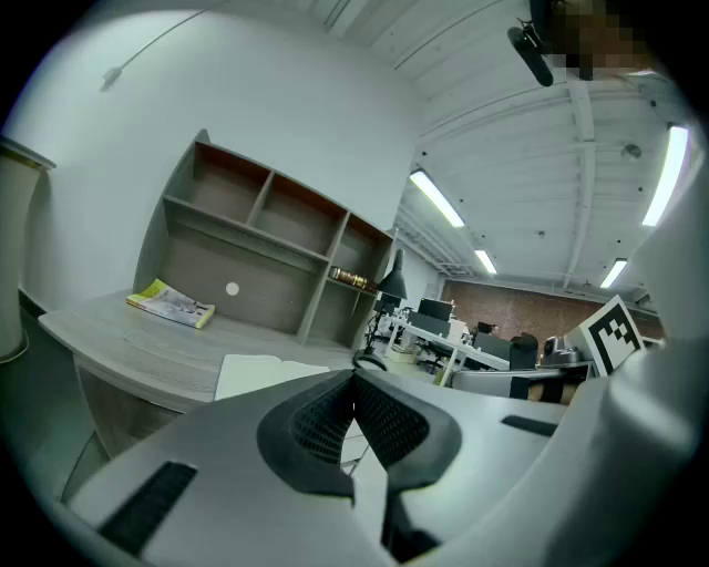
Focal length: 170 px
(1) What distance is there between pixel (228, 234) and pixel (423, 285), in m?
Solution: 4.74 m
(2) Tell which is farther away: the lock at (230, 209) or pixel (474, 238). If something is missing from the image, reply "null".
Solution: null
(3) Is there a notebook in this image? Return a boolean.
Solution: True
